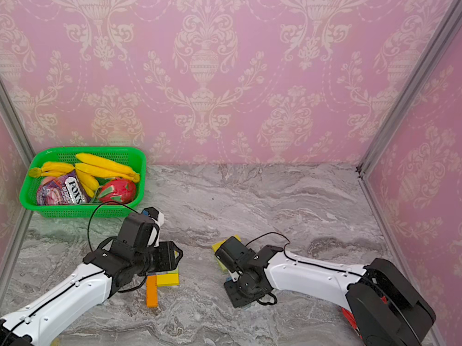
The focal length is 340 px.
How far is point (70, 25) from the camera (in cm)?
87.4
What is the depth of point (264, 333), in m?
0.865
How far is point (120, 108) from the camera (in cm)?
107.0
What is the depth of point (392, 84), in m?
1.001
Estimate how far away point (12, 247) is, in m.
1.090
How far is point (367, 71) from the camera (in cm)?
96.9
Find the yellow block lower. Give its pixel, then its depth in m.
(166, 279), 0.945 m
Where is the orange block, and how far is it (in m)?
(152, 296), 0.923 m
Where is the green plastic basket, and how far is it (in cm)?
(134, 158), 114.7 cm
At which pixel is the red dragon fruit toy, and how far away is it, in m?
(119, 191), 1.058 m
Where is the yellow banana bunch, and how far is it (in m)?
(87, 168), 1.104 m
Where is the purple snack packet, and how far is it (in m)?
(66, 189), 1.071 m
